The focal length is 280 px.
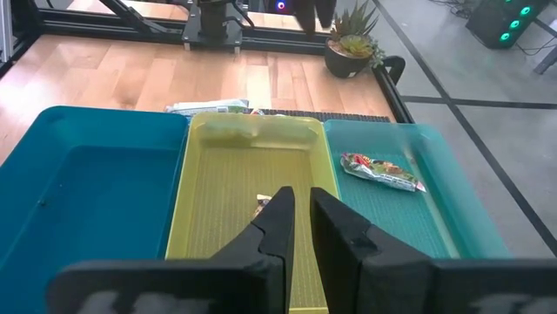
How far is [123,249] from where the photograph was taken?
0.335m

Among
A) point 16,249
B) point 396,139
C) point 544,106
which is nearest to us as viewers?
point 16,249

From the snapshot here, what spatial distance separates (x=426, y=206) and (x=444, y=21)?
350.5 cm

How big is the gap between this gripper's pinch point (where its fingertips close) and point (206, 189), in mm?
312

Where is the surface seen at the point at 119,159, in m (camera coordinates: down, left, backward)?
(0.003, 0.232, -0.413)

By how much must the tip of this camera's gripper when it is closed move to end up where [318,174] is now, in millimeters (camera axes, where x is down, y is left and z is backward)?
(7, -48, -303)

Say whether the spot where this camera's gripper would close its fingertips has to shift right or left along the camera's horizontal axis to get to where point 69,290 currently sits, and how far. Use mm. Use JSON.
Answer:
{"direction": "left", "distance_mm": 36}

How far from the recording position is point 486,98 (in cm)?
216.3

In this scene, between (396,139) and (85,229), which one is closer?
(85,229)

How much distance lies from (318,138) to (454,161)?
0.200 metres

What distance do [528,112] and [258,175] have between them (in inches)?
101.46

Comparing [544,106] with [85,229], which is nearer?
[85,229]

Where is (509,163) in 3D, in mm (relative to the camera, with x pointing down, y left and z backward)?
(40, -1410, -1707)

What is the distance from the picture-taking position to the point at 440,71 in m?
2.359

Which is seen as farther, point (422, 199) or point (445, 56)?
point (445, 56)

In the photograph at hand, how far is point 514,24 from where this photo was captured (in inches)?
102.26

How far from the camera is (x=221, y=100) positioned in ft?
1.597

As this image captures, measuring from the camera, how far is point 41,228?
33.6 centimetres

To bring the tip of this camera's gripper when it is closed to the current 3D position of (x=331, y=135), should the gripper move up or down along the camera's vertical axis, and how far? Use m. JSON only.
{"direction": "up", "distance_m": 0.052}

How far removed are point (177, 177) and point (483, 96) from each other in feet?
8.379

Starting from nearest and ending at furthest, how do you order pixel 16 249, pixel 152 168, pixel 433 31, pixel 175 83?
pixel 16 249 → pixel 152 168 → pixel 175 83 → pixel 433 31

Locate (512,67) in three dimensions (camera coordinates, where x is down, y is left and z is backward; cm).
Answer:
(-81.6, -214.7, -257.0)

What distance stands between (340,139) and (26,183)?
422mm

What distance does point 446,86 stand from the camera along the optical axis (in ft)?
7.257

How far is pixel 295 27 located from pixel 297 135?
0.405 metres

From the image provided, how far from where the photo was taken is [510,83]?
7.781ft

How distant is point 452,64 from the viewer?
8.083ft
